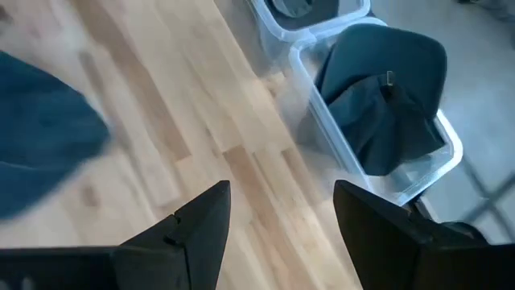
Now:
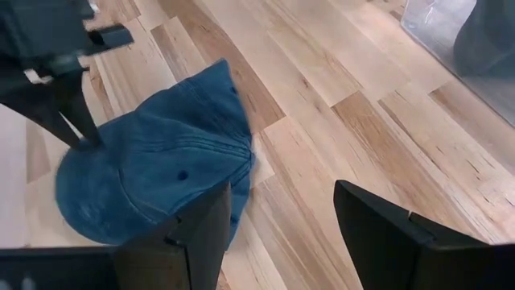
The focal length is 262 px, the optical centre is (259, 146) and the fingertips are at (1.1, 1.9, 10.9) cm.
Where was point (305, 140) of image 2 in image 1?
[204, 176]
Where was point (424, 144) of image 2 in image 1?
[273, 187]
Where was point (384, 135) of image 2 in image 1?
[252, 177]
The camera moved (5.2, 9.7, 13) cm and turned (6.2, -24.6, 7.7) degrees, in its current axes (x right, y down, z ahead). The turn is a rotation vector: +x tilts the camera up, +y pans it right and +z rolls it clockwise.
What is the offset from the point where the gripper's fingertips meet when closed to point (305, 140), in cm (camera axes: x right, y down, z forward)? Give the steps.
Match in image 1: (204, 176)
Lens distortion: small
Corrected for the turn = (204, 176) rotated by (-6.2, 24.6, -7.7) degrees = (325, 205)
Parallax in y = 205 − 140 = 65 px
Pixels from centre = 205 − 146 = 59 px
Depth = (focal length × move down − pixels from centre × move ahead) ÷ parallax = (262 × 9.7 − 59 × 13) ÷ 65 = (2541.4 − 767) ÷ 65 = 1774.4 ÷ 65 = 27.3 cm
Right of the camera = (x − centre x) × depth ÷ focal length = (305 − 259) × 27.3 ÷ 262 = 4.8 cm
Down from the camera = (y − centre y) × depth ÷ focal length = (140 − 146) × 27.3 ÷ 262 = -0.6 cm
From the fingertips = (right, down, depth) − fingertips = (4.8, -0.6, 27.3) − (1.1, 1.9, 10.9) = (3.7, -2.5, 16.4) cm
Between the fingers? no
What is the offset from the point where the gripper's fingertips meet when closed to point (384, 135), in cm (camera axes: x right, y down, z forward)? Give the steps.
Match in image 1: (252, 177)
Lens distortion: small
Corrected for the turn = (252, 177) rotated by (-6.2, 24.6, -7.7) degrees = (378, 203)
Parallax in y = 203 − 135 = 68 px
Pixels from centre = 203 − 146 = 57 px
Depth = (focal length × move down − pixels from centre × move ahead) ÷ parallax = (262 × 9.7 − 57 × 13) ÷ 68 = (2541.4 − 741) ÷ 68 = 1800.4 ÷ 68 = 26.5 cm
Right of the camera = (x − centre x) × depth ÷ focal length = (384 − 259) × 26.5 ÷ 262 = 12.6 cm
Down from the camera = (y − centre y) × depth ÷ focal length = (135 − 146) × 26.5 ÷ 262 = -1.1 cm
From the fingertips = (right, down, depth) − fingertips = (12.6, -1.1, 26.5) − (1.1, 1.9, 10.9) = (11.5, -3.0, 15.6) cm
Between the fingers? no
